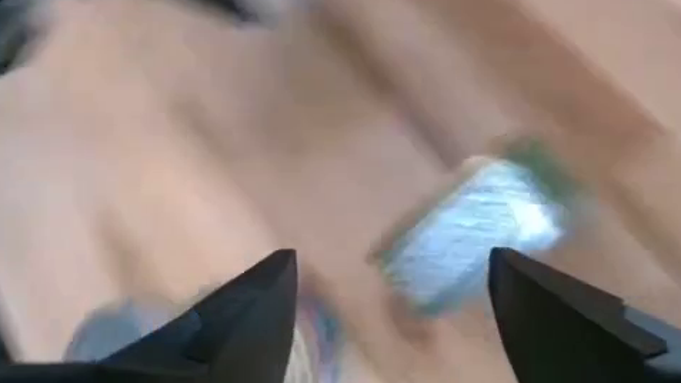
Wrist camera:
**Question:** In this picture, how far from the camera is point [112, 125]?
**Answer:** 32.7 cm

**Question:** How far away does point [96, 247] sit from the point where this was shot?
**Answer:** 32.2 cm

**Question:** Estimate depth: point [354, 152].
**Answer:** 25.7 cm

